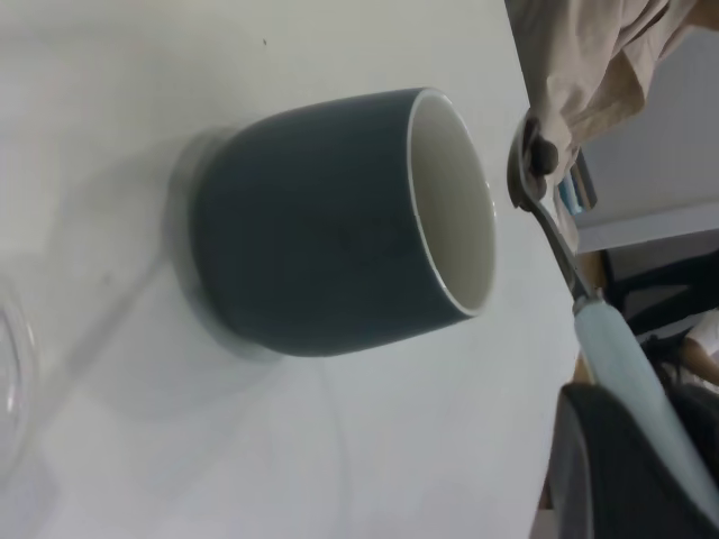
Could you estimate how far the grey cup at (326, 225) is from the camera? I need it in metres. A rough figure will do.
0.21m.
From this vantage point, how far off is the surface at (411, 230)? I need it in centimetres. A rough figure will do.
20cm.
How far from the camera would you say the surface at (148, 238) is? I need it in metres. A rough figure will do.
0.24m.
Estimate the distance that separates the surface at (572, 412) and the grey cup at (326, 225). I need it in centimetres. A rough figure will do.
11cm.
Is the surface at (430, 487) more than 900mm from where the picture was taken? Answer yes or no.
No.
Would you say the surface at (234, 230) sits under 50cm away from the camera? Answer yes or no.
Yes.
